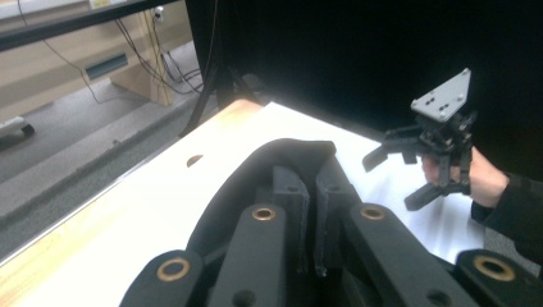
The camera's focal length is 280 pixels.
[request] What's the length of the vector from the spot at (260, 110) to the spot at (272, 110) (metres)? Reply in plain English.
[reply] My estimate is 0.03 meters.
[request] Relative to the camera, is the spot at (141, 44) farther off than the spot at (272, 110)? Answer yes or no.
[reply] Yes
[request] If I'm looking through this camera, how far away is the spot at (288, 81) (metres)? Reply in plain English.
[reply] Depth: 1.47 meters.
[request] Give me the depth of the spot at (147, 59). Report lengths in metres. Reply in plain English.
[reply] Maybe 1.52 meters.
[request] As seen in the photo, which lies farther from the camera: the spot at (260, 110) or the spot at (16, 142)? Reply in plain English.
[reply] The spot at (16, 142) is further.
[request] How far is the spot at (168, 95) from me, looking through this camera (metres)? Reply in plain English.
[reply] Looks like 1.74 meters.
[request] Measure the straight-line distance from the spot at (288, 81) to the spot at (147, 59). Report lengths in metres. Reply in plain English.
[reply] It comes to 0.78 meters.
